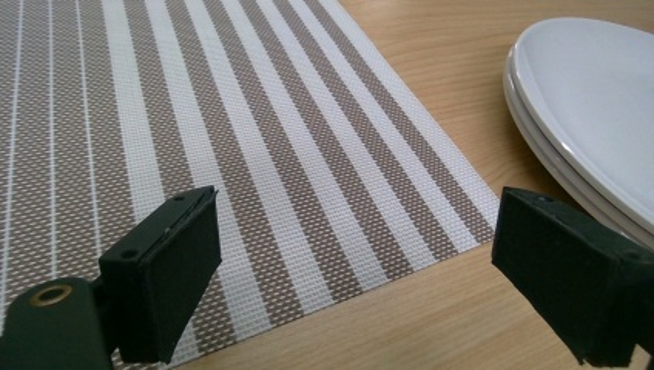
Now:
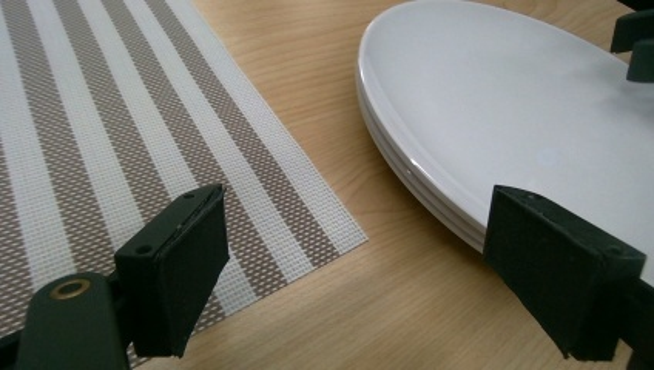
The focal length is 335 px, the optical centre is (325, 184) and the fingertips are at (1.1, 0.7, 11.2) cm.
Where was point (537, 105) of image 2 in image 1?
out of view
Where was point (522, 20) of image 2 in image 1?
out of view
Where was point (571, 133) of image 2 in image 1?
out of view
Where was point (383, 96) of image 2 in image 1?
[540, 97]
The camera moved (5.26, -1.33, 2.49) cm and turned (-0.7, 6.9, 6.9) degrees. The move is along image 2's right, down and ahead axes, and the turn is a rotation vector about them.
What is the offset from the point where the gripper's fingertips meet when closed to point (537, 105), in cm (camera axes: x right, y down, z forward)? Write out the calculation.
Match in image 1: out of view, so can't triangulate
Depth by eye ~ 19.5 cm
Right of the camera ~ 12.5 cm
Down from the camera ~ -4.6 cm
Offset = (right, down, depth) - fingertips = (12.5, -4.6, 19.5) - (1.1, 0.7, 11.2) = (11.4, -5.3, 8.3) cm
Would closing now pinch that exact spot? no
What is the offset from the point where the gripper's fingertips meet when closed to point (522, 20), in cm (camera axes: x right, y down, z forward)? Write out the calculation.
Match in image 1: out of view, so can't triangulate
Depth by eye ~ 22.5 cm
Right of the camera ~ 13.4 cm
Down from the camera ~ -11.1 cm
Offset = (right, down, depth) - fingertips = (13.4, -11.1, 22.5) - (1.1, 0.7, 11.2) = (12.3, -11.8, 11.3) cm
Would closing now pinch that exact spot? no
